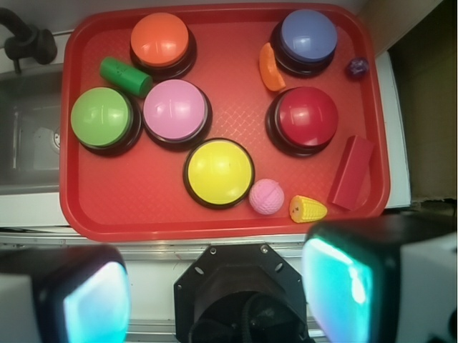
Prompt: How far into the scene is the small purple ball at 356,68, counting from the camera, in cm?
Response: approximately 29.0 cm

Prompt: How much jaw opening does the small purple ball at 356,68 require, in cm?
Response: approximately 2.8 cm

